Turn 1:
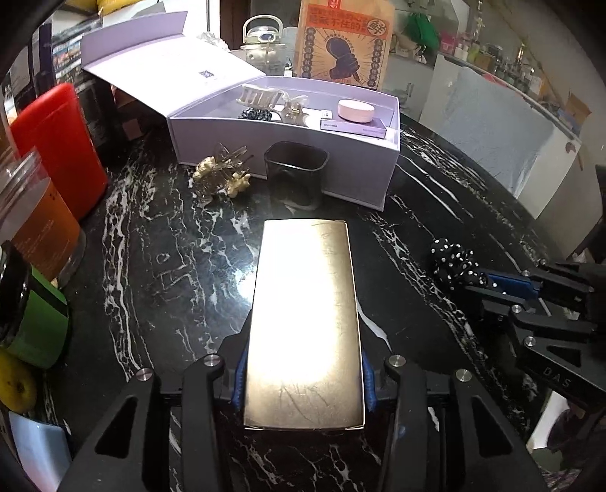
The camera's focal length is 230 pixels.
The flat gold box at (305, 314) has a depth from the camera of 92 millimeters.
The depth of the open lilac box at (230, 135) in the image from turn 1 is 179 millimeters.
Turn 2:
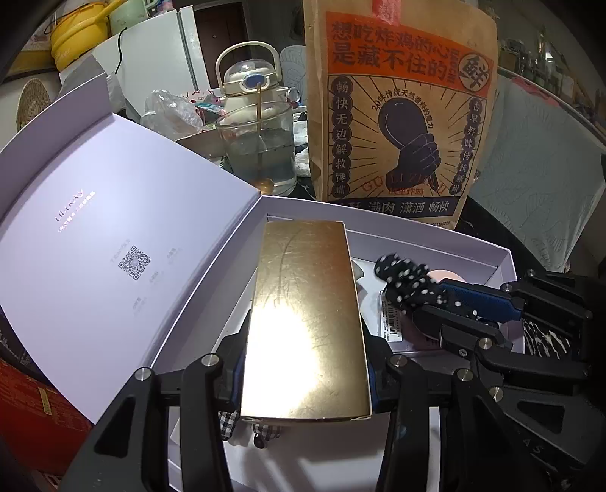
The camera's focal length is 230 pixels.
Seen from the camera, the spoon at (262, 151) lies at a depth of 263 millimeters.
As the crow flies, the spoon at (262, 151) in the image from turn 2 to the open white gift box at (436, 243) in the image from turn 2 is 220 millimeters.
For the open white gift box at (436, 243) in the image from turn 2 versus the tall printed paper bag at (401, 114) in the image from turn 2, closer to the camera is the tall printed paper bag.
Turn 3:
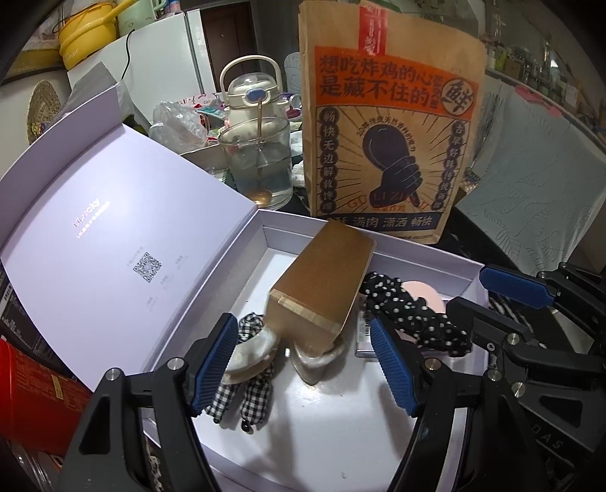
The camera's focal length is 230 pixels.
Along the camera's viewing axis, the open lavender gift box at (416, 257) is 188 millimeters out.
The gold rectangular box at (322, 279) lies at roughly 141 millimeters from the camera.
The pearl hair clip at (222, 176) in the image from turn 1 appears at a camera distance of 175 millimeters.
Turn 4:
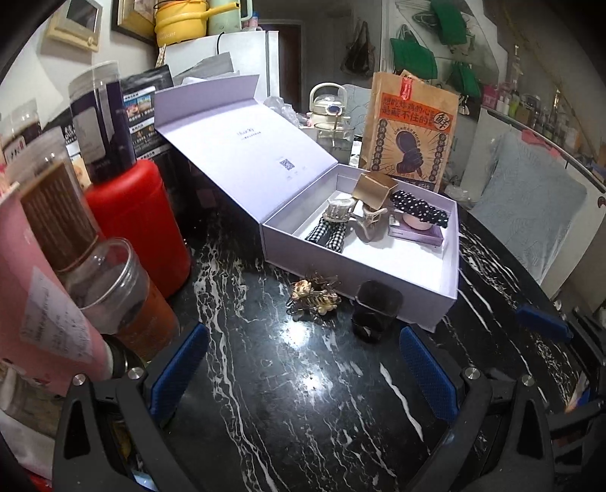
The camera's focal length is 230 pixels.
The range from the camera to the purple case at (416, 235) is 316 millimeters.
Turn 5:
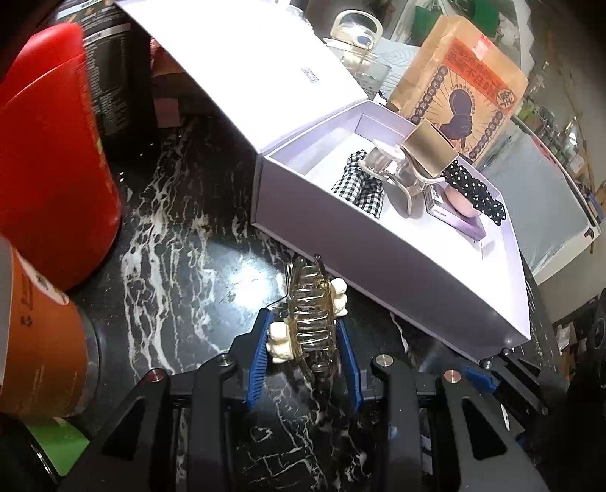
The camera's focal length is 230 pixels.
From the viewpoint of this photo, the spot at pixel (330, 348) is 103 millimeters away.
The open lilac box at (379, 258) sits 126 millimeters from the camera.
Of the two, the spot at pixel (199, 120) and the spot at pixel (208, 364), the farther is the spot at pixel (199, 120).
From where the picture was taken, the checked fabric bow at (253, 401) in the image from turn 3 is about 146 millimeters away.
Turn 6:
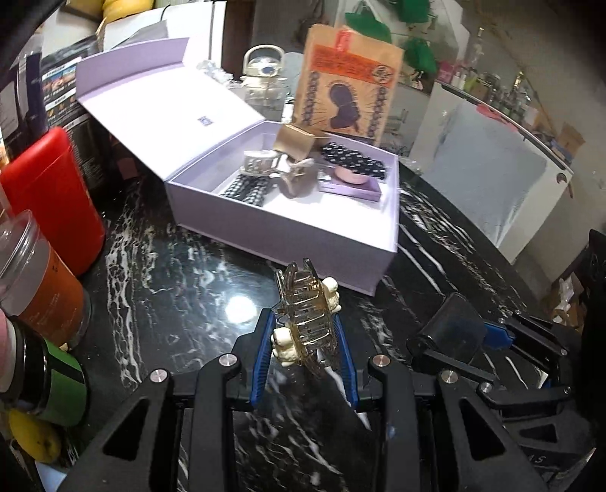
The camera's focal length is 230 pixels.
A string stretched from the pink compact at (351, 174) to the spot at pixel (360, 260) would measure 150 millimeters.
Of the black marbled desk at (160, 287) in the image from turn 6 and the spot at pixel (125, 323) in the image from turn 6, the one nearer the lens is the spot at pixel (125, 323) in the image from turn 6.
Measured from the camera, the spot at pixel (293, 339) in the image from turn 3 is 144 millimeters away.
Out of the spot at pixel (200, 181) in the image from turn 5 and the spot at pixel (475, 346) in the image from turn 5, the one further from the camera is the spot at pixel (200, 181) in the image from turn 5.
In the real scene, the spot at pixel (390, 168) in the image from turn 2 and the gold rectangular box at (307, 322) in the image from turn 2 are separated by 142 millimeters, point to point.
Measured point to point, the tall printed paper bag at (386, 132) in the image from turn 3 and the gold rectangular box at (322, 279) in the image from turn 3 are 125 millimeters apart.
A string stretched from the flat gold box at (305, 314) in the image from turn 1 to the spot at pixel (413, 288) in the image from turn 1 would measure 93 millimeters.
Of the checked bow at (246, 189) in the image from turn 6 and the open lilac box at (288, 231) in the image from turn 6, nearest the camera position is the open lilac box.
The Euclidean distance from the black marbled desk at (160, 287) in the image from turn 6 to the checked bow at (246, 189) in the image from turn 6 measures 148 millimeters.
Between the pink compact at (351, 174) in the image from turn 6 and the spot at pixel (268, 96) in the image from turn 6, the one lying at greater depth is the spot at pixel (268, 96) in the image from turn 6.
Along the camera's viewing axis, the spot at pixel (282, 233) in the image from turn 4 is 250 millimeters out.
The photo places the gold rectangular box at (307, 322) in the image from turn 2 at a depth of 88 millimeters.
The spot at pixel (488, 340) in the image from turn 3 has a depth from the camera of 79 millimeters.
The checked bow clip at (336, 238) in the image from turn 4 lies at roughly 300 millimeters from the camera.
